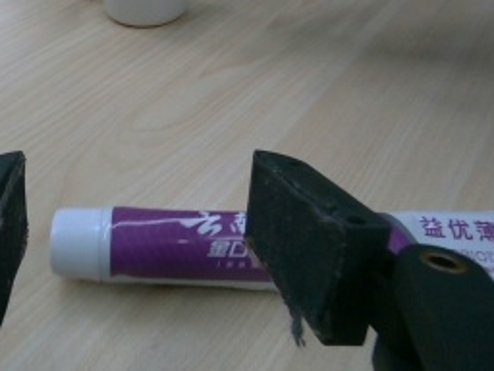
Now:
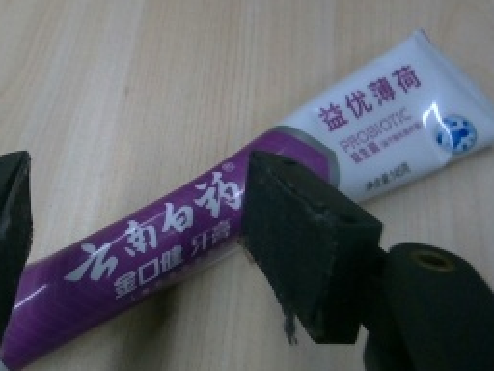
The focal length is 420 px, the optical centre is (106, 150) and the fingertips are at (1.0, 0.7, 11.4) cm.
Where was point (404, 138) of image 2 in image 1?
out of view
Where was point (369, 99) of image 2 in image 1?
[472, 231]
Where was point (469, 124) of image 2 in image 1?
out of view
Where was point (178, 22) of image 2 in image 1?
[324, 136]
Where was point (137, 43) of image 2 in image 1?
[285, 137]
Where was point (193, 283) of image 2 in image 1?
[245, 297]
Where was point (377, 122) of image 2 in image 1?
[473, 250]
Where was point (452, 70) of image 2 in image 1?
out of view
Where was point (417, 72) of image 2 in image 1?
out of view
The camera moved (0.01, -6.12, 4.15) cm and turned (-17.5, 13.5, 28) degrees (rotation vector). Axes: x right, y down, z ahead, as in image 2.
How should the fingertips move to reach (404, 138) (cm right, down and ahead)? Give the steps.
Same point in image 1: out of view, so can't triangulate
Estimated depth ≈ 13.0 cm
Right of the camera = (x - centre x) × depth / focal length = (404 - 106) × 13.0 / 420 = 9.2 cm
Down from the camera = (y - centre y) × depth / focal length = (138 - 150) × 13.0 / 420 = -0.4 cm
Offset = (right, down, depth) - fingertips = (9.2, -0.4, 13.0) - (1.0, 0.7, 11.4) = (8.2, -1.1, 1.6) cm
Between the fingers? no
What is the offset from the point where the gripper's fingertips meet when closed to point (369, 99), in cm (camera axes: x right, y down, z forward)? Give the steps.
Same point in image 1: (472, 231)
Lens distortion: small
With the camera's turn undone = (472, 231) rotated by (17.5, -13.5, -28) degrees = (306, -36)
Parallax in y = -36 - 99 = -135 px
Pixels from centre = -36 - 150 = -186 px
Depth = (focal length × move down - pixels from centre × move ahead) / parallax = (420 × (-6.12) - (-186) × 4.15) / (-135) = (-2570.4 - (-771.9)) / (-135) = -1798.5 / (-135) = 13.3 cm
Right of the camera = (x - centre x) × depth / focal length = (369 - 106) × 13.3 / 420 = 8.3 cm
Down from the camera = (y - centre y) × depth / focal length = (99 - 150) × 13.3 / 420 = -1.6 cm
Offset = (right, down, depth) - fingertips = (8.3, -1.6, 13.3) - (1.0, 0.7, 11.4) = (7.3, -2.3, 1.9) cm
Between the fingers? no
